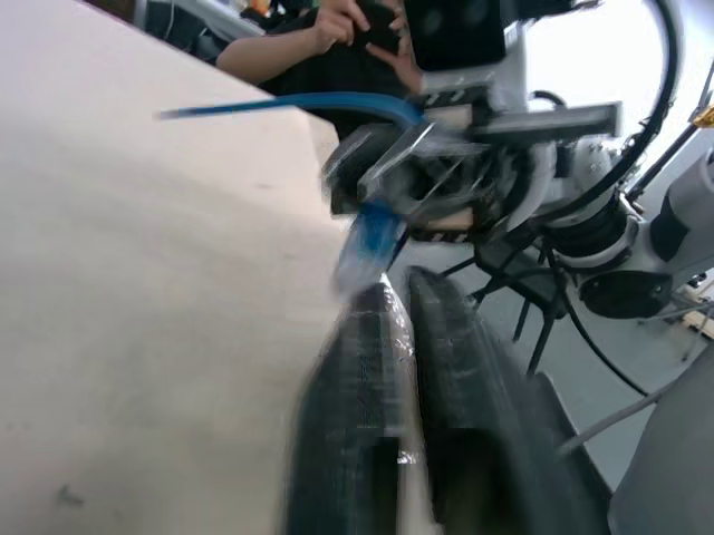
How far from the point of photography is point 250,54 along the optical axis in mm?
932

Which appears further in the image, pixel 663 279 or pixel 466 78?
pixel 663 279

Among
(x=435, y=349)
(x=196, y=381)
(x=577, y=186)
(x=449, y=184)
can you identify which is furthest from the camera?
(x=577, y=186)

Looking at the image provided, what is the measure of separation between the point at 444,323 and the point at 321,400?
0.076 feet

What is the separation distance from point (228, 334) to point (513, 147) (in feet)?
0.526

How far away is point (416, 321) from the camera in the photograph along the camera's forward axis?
7.7 cm

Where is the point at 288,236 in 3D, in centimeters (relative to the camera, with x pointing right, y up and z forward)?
(-5.3, 2.5, 33.8)

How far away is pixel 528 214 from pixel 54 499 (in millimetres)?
188

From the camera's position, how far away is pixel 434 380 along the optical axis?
6.5cm

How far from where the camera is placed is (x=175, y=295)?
23.1 cm

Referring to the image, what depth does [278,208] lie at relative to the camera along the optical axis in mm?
366

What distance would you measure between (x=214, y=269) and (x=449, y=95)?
17.1 cm

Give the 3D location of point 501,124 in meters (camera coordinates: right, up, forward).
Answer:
(0.050, 0.051, 0.153)

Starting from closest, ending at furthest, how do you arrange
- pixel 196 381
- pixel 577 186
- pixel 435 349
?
pixel 435 349
pixel 196 381
pixel 577 186

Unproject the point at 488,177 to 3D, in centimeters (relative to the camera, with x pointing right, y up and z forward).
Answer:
(4.6, 3.2, 15.5)

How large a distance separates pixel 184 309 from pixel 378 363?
18.5cm

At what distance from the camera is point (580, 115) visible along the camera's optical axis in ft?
0.478

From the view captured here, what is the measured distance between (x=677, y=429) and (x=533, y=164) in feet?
0.619

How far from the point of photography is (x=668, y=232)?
0.292 metres

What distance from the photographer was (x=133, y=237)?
0.250 meters

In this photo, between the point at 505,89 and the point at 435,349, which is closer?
the point at 435,349

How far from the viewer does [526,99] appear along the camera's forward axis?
0.539ft

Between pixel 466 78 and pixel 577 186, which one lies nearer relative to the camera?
pixel 466 78
